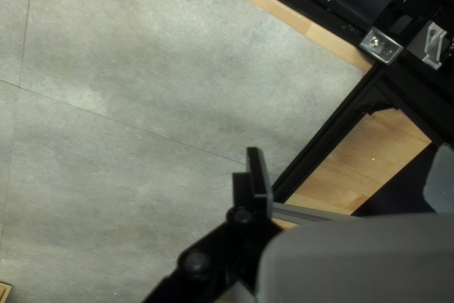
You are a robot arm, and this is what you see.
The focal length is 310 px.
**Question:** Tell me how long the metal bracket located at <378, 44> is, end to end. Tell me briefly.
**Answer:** 35 mm, roughly.

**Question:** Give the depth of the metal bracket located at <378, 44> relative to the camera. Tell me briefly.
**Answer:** 292 mm.

